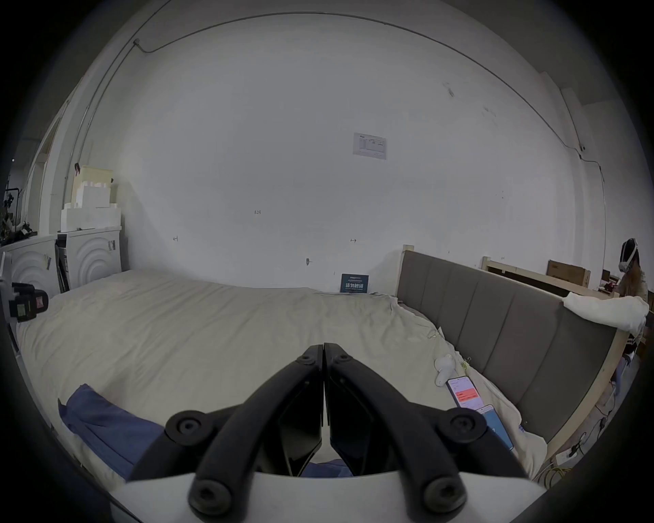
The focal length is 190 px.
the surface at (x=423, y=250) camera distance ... 1.231 metres
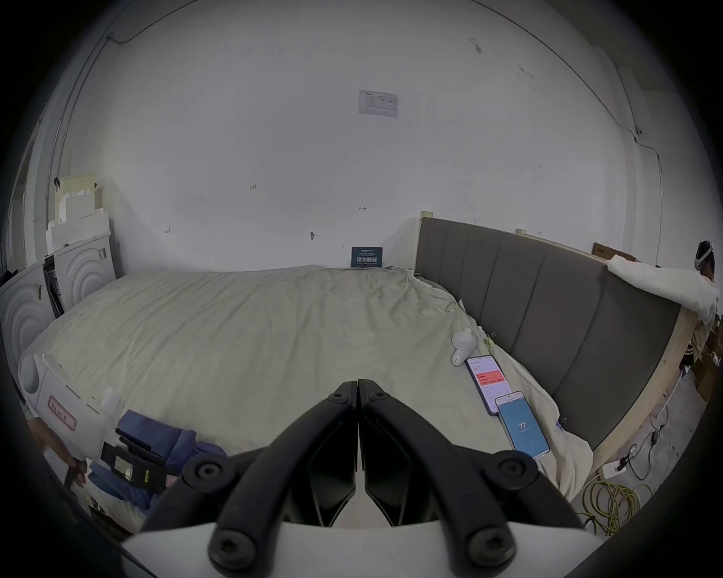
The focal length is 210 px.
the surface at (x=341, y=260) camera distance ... 1.202 metres
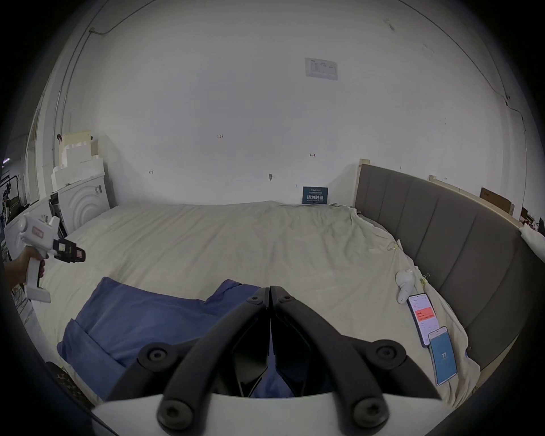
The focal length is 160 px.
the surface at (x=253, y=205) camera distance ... 1.012 metres
